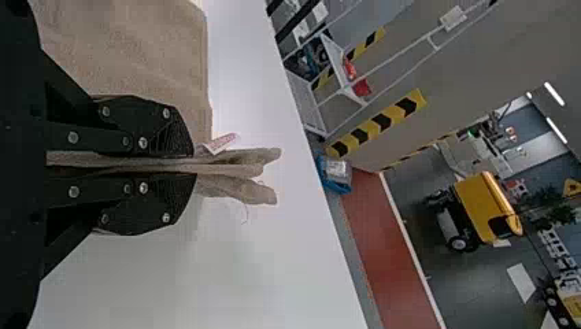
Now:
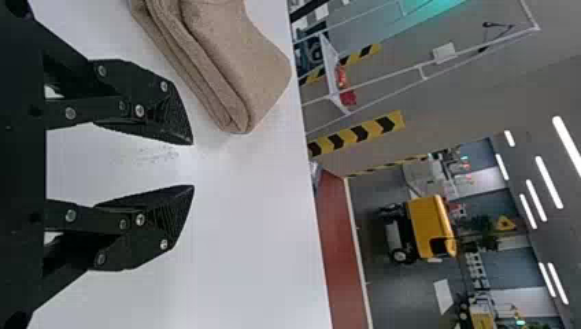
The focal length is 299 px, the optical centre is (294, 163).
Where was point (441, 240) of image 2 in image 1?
[502, 219]
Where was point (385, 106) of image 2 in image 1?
[402, 87]
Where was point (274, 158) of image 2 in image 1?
[258, 132]
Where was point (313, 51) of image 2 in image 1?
[319, 53]
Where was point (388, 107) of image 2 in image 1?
[405, 88]
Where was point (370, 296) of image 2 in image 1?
[434, 292]
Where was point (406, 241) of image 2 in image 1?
[462, 228]
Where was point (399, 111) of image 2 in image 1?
[418, 89]
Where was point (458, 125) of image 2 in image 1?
[487, 89]
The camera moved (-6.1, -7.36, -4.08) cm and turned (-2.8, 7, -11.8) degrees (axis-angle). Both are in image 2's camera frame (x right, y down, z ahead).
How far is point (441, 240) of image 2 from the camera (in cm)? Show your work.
In image 1: (502, 219)
Lens distortion: small
Without the rotation = (502, 219) rotated by (2.8, -7, 11.8) degrees = (438, 235)
Shift in y = 235 - 240 = -5 px, too small to triangulate
Depth ≈ 348.1 cm
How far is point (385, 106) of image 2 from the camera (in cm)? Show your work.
In image 1: (402, 87)
Lens distortion: small
Without the rotation = (402, 87) rotated by (2.8, -7, 11.8) degrees = (378, 94)
Shift in y = 94 - 106 = -12 px
Pixels from centre = 94 - 163 = -69 px
Depth = (focal length × move down - pixels from centre × move ahead) / shift = (299 × (-7.36) - (-69) × (-4.08)) / (-12) = (-2200.64 - 281.52) / (-12) = -2482.16 / (-12) = 206.8 cm
